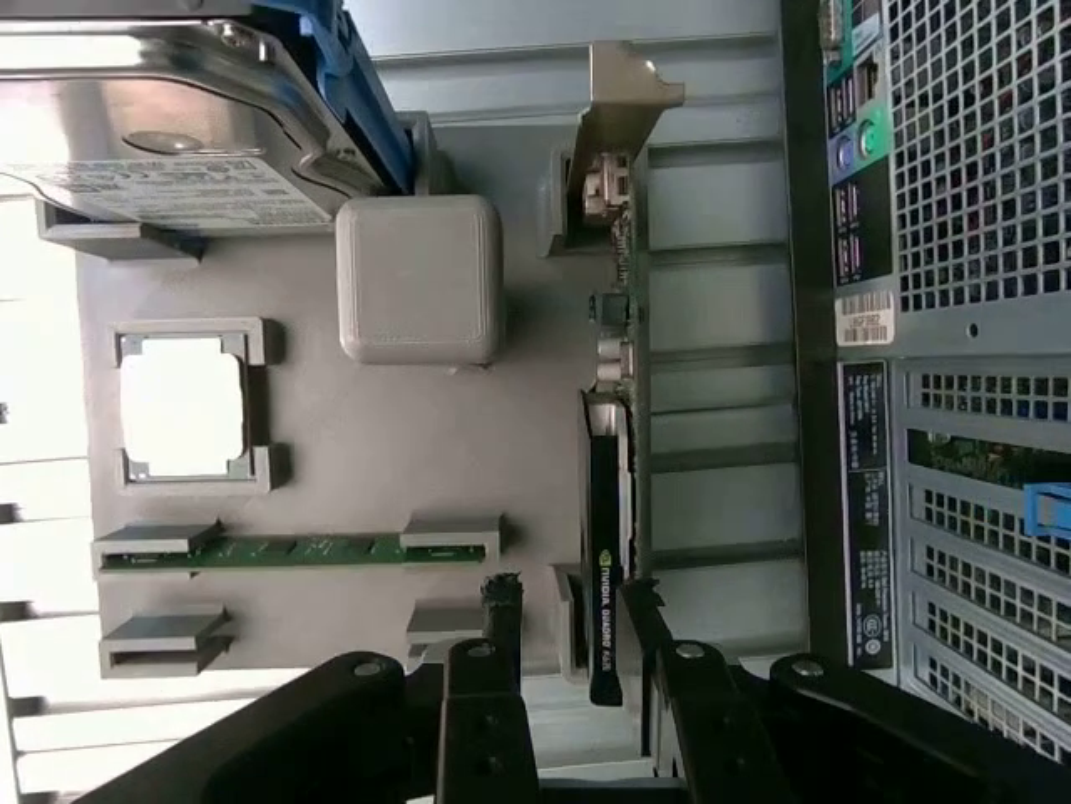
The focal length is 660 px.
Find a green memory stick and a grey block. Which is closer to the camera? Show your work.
Green memory stick: pixel (310, 550), depth ≈ 24.1 cm
Grey block: pixel (417, 277), depth ≈ 11.4 cm
Compare the depths: 11.4 < 24.1
Answer: grey block
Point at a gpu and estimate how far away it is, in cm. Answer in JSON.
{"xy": [609, 503], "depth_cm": 18.4}
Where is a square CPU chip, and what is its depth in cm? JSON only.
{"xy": [186, 409], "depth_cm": 23.7}
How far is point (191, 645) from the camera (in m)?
0.233
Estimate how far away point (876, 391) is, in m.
0.245
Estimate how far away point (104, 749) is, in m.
0.270
